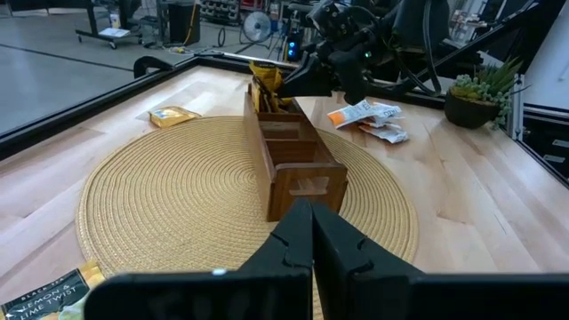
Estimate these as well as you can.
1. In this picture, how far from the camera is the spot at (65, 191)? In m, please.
0.292 meters
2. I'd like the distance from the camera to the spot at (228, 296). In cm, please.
3.6 centimeters
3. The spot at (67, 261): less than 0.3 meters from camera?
Yes
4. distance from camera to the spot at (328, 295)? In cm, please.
7.7 centimeters
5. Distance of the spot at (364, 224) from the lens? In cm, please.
30.6 centimeters
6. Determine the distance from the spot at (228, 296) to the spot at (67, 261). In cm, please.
25.9 centimeters
